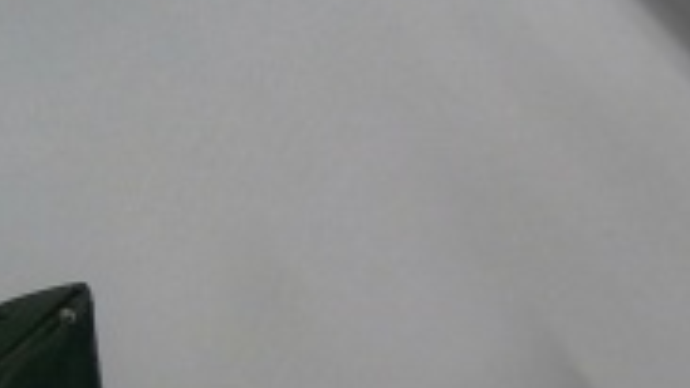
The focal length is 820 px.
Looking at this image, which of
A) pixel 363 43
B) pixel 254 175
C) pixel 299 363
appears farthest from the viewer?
pixel 363 43

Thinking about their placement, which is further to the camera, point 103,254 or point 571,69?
point 571,69

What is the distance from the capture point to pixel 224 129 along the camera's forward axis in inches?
6.68

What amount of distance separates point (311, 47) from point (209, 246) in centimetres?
5.4

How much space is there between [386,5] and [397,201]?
0.055 m

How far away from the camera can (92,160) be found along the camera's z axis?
16.6cm

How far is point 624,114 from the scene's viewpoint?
0.172 metres

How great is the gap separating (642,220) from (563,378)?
1.53 inches

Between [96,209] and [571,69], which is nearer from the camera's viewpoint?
[96,209]

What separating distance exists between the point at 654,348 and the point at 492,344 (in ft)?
0.095

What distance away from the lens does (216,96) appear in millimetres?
175

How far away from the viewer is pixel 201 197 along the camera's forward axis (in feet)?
0.524

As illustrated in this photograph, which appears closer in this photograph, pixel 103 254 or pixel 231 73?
pixel 103 254

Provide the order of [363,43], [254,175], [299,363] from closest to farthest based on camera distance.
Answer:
[299,363] → [254,175] → [363,43]

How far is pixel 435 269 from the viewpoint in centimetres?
15.0

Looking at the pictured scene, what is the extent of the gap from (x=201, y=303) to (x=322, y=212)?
0.094ft

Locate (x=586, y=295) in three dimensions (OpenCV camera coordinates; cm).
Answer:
(4.4, 1.9, 14.6)

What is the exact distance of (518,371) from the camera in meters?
0.138

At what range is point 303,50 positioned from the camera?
0.183m

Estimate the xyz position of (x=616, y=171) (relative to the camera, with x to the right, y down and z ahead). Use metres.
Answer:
(0.055, -0.005, 0.163)

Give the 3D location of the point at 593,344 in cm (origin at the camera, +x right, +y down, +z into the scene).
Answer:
(4.4, 2.7, 14.1)

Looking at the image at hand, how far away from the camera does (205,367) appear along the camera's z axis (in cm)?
13.9

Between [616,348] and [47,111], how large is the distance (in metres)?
0.121
